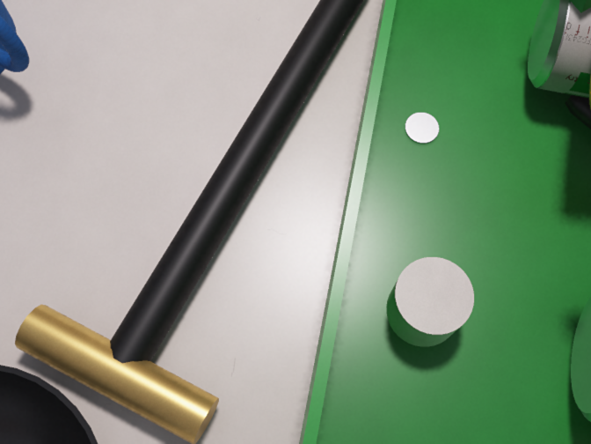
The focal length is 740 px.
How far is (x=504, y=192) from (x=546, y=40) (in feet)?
0.308

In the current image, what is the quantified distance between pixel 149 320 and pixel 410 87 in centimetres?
22.0

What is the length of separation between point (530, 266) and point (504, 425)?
3.72 inches

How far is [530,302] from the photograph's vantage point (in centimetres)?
43.2

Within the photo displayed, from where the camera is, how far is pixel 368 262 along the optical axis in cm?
43.9

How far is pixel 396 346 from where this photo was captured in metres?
0.422

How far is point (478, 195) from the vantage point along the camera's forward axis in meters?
0.455

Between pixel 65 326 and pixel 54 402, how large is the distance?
40mm

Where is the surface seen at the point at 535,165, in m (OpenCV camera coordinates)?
(0.150, -0.036, 0.462)

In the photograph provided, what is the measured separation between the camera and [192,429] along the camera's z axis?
1.261 ft

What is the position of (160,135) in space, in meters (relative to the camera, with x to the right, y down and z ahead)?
(-0.084, -0.054, 0.467)

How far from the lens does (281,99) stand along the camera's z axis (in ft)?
1.472

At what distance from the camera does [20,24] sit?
1.615ft

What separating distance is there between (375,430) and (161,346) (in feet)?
0.420

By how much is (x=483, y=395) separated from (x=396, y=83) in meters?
0.202

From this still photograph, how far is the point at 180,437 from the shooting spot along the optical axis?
39.3cm

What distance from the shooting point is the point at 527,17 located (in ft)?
1.637

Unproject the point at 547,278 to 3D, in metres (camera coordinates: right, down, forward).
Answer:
(0.150, 0.034, 0.437)
